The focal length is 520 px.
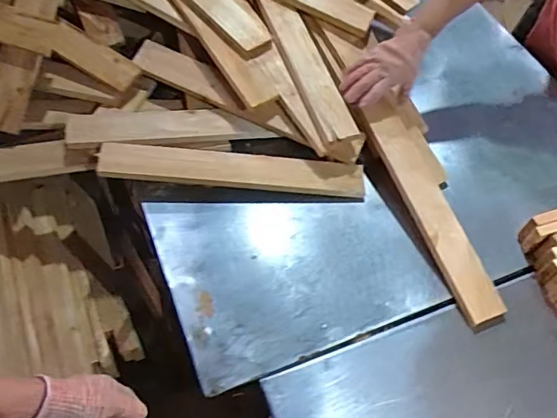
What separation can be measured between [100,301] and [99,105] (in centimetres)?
39.3

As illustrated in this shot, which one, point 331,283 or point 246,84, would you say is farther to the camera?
point 246,84

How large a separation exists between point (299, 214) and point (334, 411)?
0.35m

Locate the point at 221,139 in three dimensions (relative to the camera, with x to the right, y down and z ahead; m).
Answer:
(-0.112, -0.136, 1.009)

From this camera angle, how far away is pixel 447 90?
3.766 ft

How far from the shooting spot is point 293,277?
895 millimetres

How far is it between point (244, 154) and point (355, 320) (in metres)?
0.37

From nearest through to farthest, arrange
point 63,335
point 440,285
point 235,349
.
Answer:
point 235,349, point 440,285, point 63,335

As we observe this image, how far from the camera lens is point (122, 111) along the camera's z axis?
3.341ft

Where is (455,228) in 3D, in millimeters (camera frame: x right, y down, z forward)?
(305, 34, 888)

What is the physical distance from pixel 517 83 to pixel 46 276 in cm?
111.0

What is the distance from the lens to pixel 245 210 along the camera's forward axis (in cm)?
96.8

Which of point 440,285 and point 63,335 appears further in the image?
point 63,335

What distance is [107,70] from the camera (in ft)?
3.37

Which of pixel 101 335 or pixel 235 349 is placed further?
pixel 101 335

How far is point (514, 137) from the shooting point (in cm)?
109.8

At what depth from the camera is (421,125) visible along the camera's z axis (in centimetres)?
103.0

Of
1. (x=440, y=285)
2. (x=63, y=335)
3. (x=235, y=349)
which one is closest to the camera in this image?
(x=235, y=349)

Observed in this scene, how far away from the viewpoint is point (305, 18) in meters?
1.05

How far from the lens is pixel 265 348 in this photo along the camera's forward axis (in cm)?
81.9

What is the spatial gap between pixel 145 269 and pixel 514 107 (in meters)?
0.94

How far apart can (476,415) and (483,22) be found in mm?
918

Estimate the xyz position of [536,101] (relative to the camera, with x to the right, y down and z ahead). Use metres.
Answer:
(0.576, -0.241, 1.155)
